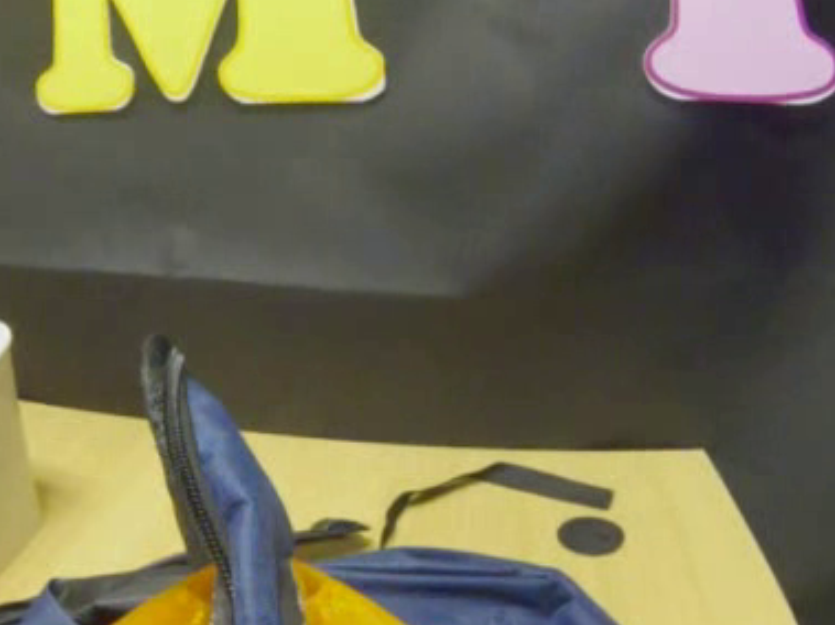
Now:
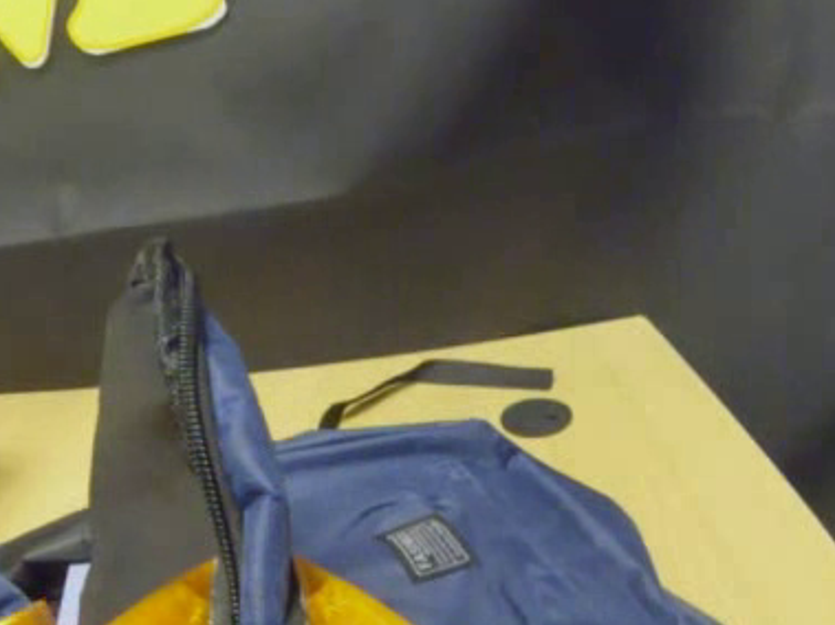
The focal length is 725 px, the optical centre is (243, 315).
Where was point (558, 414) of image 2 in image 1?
[610, 536]
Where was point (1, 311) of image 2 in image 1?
[94, 336]
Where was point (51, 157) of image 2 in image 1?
[176, 194]
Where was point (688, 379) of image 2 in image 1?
[733, 520]
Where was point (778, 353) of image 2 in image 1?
[817, 506]
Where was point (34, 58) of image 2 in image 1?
[177, 91]
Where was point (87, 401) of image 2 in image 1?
[149, 441]
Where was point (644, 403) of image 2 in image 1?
[690, 539]
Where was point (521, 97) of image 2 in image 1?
[650, 229]
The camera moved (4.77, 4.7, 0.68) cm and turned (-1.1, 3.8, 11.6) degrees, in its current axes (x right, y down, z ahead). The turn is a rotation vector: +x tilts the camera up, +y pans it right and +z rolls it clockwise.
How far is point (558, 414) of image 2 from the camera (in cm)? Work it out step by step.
Same point in image 1: (610, 536)
Lens distortion: too large to triangulate
Depth: about 51.7 cm
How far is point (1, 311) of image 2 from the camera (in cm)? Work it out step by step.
Same point in image 1: (94, 336)
Lens distortion: too large to triangulate
Depth: about 71.7 cm
